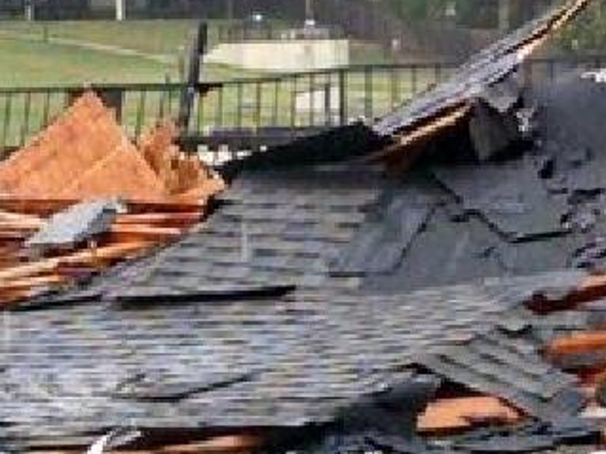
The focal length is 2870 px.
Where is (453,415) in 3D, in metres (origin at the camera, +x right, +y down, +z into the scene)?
(0.79, 0.99, 15.09)

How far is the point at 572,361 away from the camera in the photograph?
53.2 feet

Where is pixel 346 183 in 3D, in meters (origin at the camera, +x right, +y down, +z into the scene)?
(0.29, -0.29, 19.03)

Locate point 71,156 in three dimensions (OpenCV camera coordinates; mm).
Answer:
(-1851, -562, 23291)

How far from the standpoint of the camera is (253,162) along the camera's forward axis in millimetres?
19321

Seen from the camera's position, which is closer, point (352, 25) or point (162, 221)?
point (162, 221)

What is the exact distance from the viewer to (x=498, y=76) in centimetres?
1933

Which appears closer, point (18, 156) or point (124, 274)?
point (124, 274)

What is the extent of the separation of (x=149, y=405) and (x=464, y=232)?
3560 mm

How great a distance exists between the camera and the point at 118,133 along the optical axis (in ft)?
76.4

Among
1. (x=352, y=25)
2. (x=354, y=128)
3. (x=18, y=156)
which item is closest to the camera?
(x=354, y=128)

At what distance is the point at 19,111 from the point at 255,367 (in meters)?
44.5

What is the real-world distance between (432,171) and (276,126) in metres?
20.0

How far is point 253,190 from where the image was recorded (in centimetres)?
1930

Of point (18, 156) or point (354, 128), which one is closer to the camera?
point (354, 128)

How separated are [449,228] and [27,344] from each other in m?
2.87

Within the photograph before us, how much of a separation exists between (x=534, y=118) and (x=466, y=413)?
176 inches

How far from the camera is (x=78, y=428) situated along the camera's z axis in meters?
15.3

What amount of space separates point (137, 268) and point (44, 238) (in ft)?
4.96

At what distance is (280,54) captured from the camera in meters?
70.7

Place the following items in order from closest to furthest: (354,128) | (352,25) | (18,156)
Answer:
(354,128), (18,156), (352,25)

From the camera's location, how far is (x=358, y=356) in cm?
1582

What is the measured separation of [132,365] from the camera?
16.6 metres
